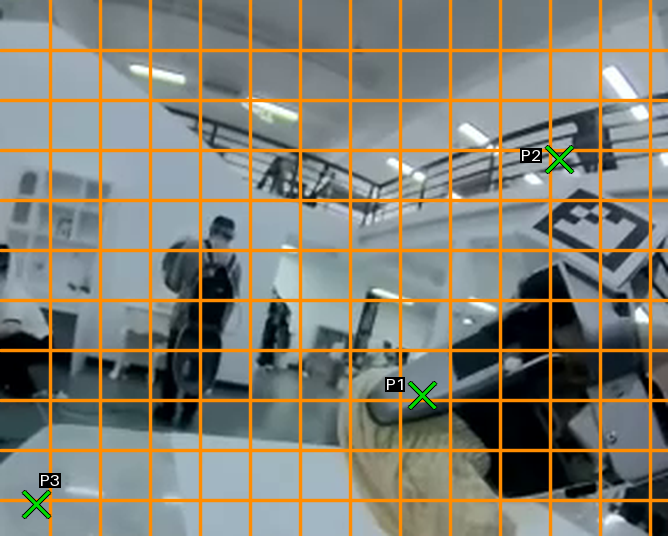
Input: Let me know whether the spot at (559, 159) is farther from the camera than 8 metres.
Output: no
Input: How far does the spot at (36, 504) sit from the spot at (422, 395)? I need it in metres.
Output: 0.36 metres
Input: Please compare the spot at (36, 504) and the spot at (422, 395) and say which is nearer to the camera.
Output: the spot at (422, 395)
